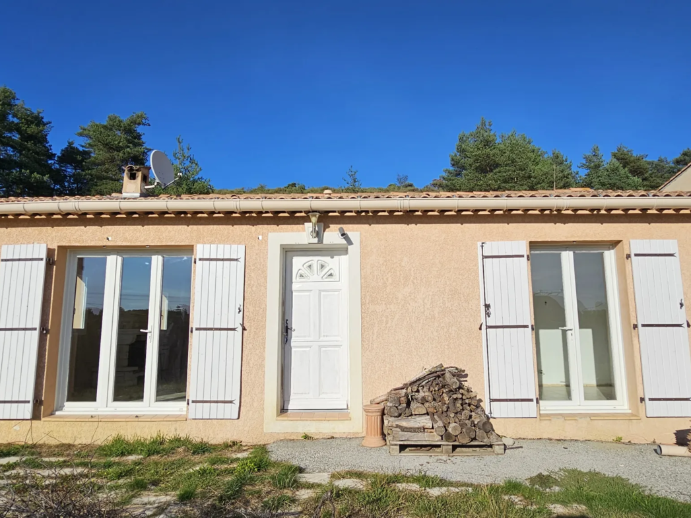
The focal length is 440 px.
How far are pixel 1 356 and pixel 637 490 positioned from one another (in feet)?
22.2

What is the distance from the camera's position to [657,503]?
3139 millimetres

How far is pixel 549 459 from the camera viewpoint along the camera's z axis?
14.0 ft

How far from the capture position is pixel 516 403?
5007mm

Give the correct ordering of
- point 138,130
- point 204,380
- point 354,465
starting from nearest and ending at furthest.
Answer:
point 354,465, point 204,380, point 138,130

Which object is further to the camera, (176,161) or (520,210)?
(176,161)

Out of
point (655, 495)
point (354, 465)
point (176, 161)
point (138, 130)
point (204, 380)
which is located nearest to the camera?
point (655, 495)

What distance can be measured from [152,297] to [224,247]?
1170 mm

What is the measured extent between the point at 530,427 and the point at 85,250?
5.95 metres

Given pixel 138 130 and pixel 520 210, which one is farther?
pixel 138 130

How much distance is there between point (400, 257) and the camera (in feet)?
17.7

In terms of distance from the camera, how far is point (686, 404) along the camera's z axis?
4.99 m

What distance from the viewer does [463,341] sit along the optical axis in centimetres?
521

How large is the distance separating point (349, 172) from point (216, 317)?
22992 millimetres

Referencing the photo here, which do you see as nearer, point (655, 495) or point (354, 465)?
point (655, 495)

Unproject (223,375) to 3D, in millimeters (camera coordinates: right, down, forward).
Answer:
(-1449, 1388, 5194)

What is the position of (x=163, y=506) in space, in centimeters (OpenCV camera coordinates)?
(-136, 185, 328)

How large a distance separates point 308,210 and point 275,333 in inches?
61.0

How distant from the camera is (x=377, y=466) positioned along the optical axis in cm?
409

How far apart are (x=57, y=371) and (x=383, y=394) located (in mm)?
4068

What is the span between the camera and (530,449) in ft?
15.1

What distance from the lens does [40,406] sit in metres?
5.27

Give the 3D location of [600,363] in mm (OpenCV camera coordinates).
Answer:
(3239, 1334, 5489)
